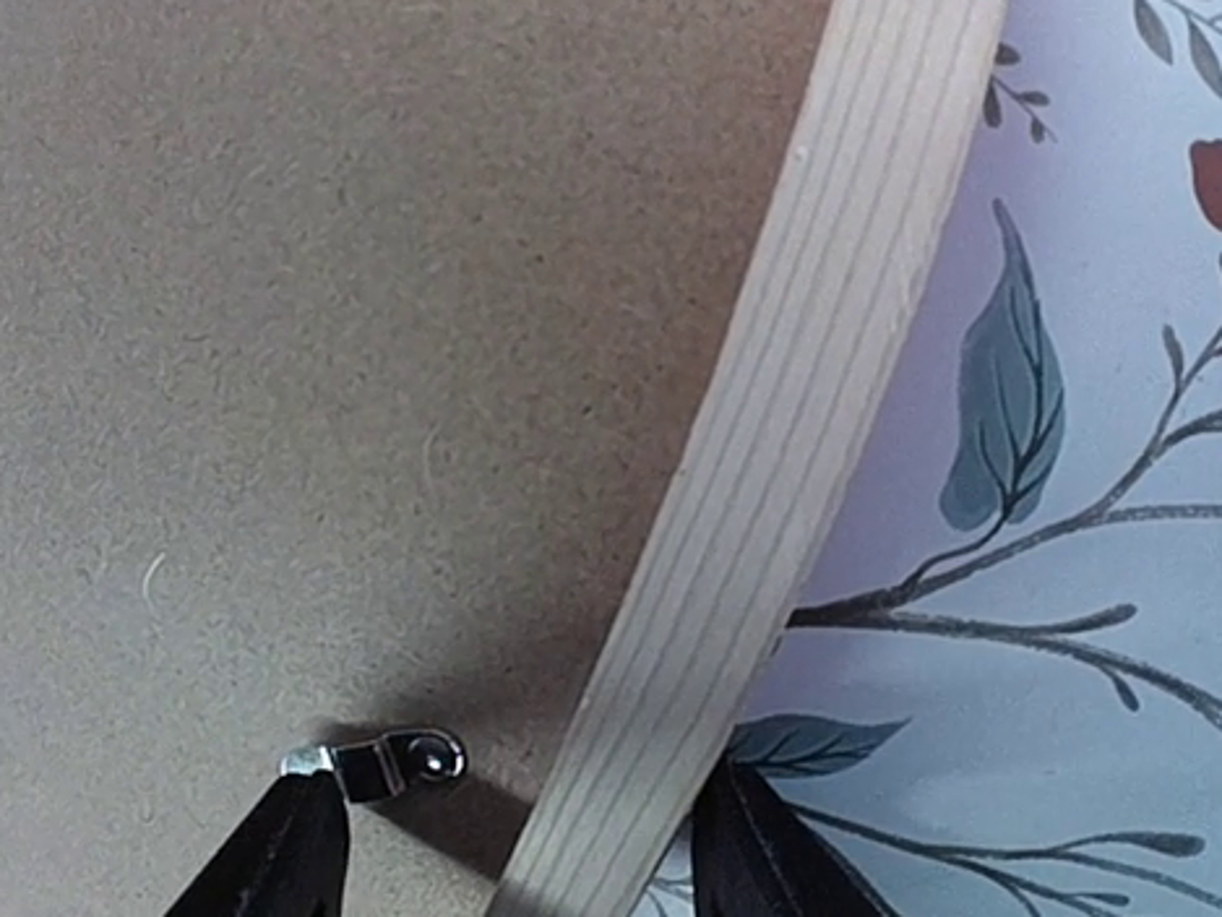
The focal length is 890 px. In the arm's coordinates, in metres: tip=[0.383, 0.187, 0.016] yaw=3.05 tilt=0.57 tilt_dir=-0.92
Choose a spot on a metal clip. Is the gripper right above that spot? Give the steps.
Metal clip: pixel (407, 759)
Going straight down, the gripper lands at: (514, 812)
Offset right in the picture ~ -0.016 m
Offset up in the picture ~ 0.003 m
Picture right, in the arm's axes = (cos(yaw), sin(yaw)) = (cos(3.05), sin(3.05)) = (-0.996, 0.091)
Picture up, in the arm's axes = (-sin(yaw), cos(yaw)) = (-0.091, -0.996)
Move = offset right * picture right + offset up * picture up = -0.016 * (-0.996, 0.091) + 0.003 * (-0.091, -0.996) = (0.016, -0.004) m
Goal = tip + move = (0.383, 0.187) + (0.016, -0.004) = (0.399, 0.183) m
Distance to move = sqrt(0.016**2 + (-0.004)**2) = 0.016 m
Lined up (within 0.02 m)? 0.016 < 0.02, so yes
